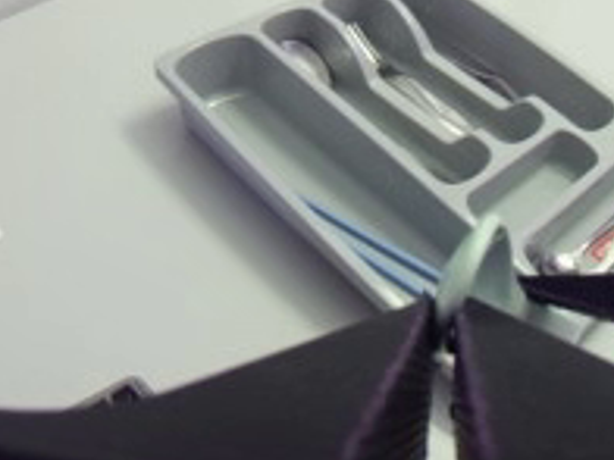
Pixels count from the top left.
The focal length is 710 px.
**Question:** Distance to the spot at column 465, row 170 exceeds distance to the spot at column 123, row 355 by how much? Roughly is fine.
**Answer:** Estimated 8 centimetres.

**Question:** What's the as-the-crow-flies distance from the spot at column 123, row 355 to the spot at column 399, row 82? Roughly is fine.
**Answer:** About 33 centimetres.

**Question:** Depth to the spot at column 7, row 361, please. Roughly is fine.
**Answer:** Around 43 centimetres.

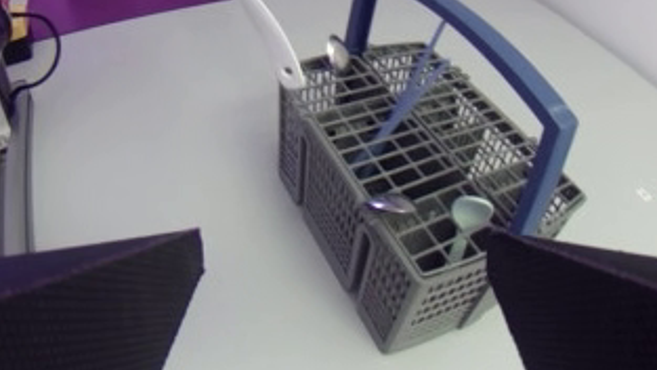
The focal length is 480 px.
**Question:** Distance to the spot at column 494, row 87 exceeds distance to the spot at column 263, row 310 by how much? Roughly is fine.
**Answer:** Estimated 23 centimetres.

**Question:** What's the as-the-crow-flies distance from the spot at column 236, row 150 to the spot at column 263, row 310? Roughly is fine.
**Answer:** About 18 centimetres.

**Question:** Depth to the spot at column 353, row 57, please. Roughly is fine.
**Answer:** Around 39 centimetres.

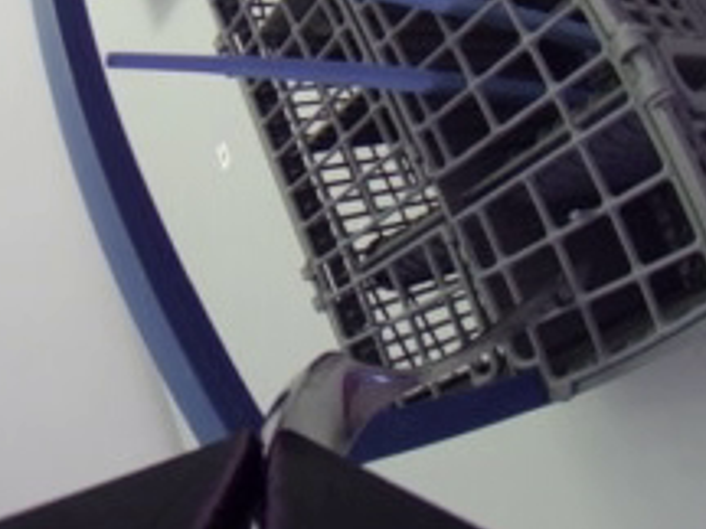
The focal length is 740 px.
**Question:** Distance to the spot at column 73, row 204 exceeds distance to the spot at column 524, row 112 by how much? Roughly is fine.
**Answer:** Estimated 57 centimetres.

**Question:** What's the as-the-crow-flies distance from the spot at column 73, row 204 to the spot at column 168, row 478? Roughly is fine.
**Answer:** About 74 centimetres.

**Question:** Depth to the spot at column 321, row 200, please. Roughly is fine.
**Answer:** Around 26 centimetres.

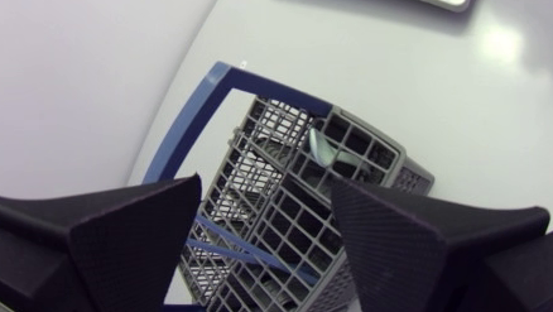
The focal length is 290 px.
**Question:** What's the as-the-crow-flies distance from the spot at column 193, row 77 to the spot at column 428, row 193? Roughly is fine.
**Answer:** About 54 centimetres.

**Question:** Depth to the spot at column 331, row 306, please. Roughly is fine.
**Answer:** Around 22 centimetres.

